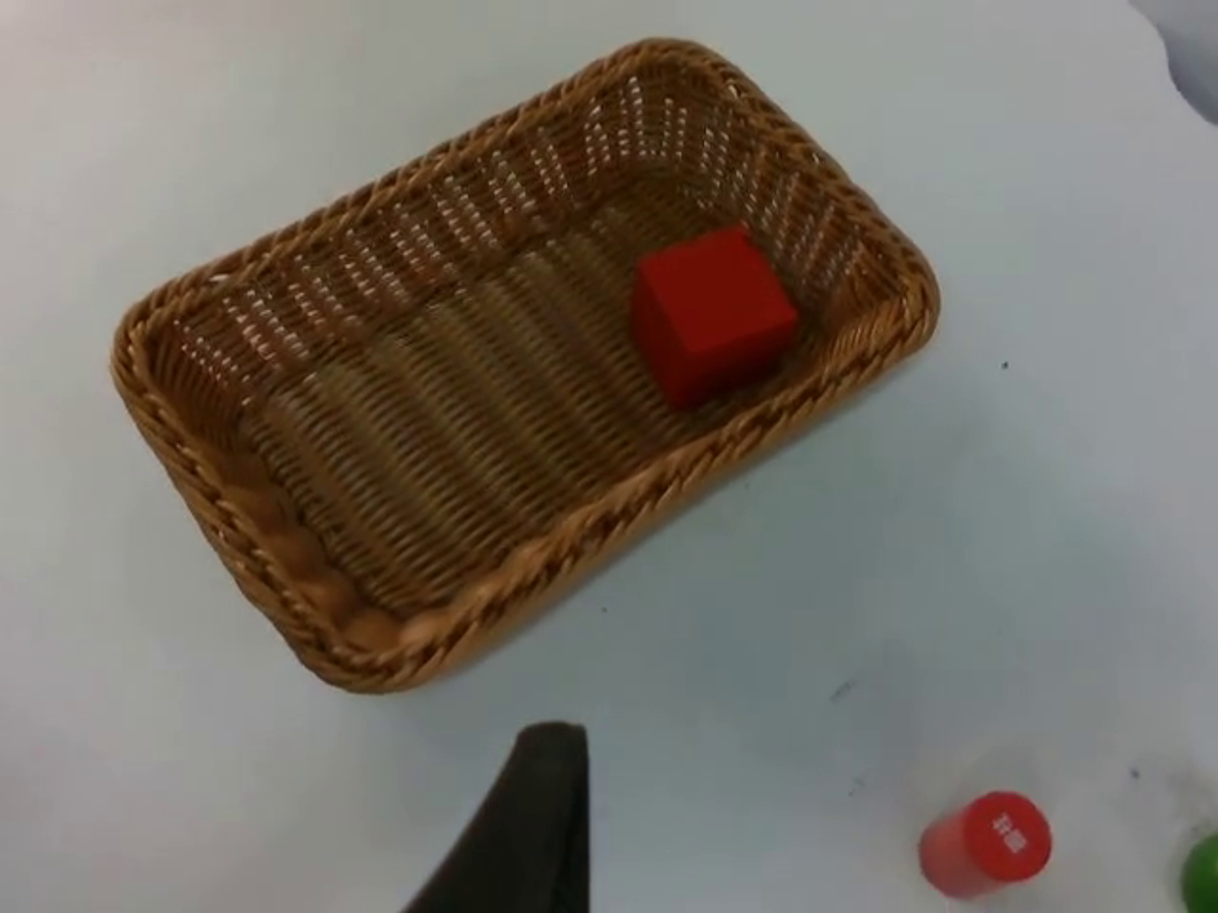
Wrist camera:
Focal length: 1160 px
Looking through the camera, the basket @ column 212, row 495 is about 0.42 metres away.
The actual length of the basket @ column 212, row 495 is close to 0.30 metres.
The depth of the cylinder @ column 984, row 841 is 0.38 metres.
